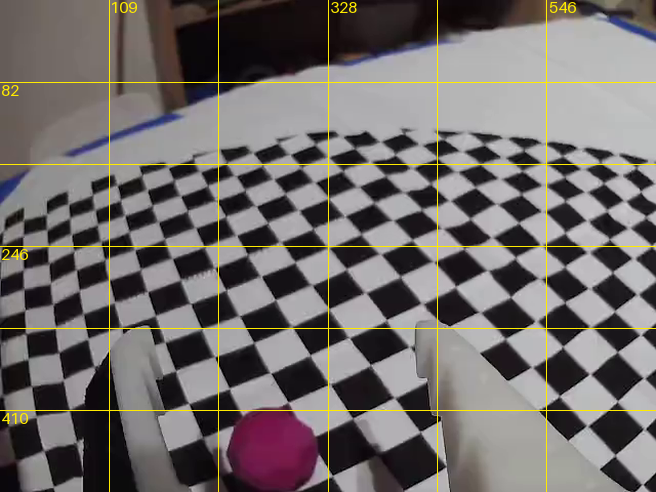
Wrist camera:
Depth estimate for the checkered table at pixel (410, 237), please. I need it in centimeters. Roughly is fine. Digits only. 31
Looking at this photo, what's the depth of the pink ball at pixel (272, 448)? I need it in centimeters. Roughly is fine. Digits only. 18
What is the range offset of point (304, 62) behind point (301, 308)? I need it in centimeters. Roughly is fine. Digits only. 96
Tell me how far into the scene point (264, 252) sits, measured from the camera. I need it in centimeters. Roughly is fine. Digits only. 31
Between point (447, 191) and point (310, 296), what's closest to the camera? point (310, 296)
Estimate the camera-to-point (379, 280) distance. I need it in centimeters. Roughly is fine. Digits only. 29
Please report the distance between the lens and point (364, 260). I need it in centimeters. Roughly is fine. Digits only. 30
